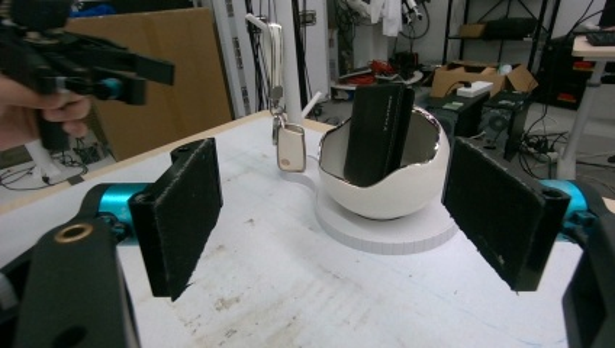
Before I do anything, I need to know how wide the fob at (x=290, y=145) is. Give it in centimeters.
3.8cm.
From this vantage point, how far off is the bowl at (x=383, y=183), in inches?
10.8in.
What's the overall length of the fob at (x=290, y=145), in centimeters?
6.7cm.
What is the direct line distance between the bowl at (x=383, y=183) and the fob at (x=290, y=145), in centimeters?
18.2cm.
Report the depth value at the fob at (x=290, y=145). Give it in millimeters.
428mm.
